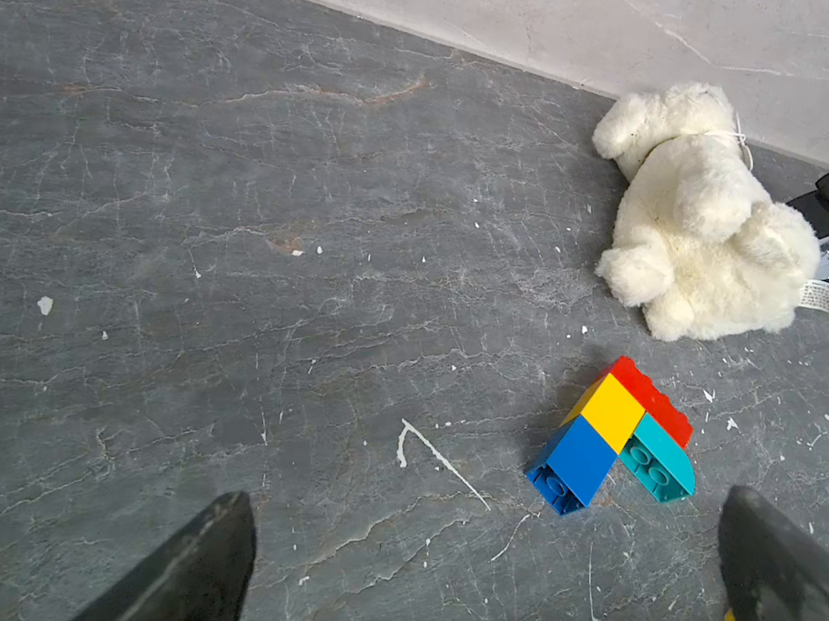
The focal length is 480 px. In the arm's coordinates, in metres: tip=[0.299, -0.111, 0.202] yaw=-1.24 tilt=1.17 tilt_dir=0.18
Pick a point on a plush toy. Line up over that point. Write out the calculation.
Plush toy: at (713, 255)
Going straight down, the gripper lands at: (355, 604)
Offset right in the picture ~ 0.223 m
Offset up in the picture ~ 0.207 m
Picture right, in the arm's axes = (cos(yaw), sin(yaw)) = (cos(-1.24), sin(-1.24)) = (0.325, -0.946)
Picture up, in the arm's axes = (-sin(yaw), cos(yaw)) = (0.946, 0.325)
Move = offset right * picture right + offset up * picture up = 0.223 * (0.325, -0.946) + 0.207 * (0.946, 0.325) = (0.268, -0.144) m
Goal = tip + move = (0.299, -0.111) + (0.268, -0.144) = (0.567, -0.255) m
Length of the move = sqrt(0.268**2 + (-0.144)**2) = 0.304 m
Lined up before the move (within 0.02 m)? 0.304 >= 0.02, so no
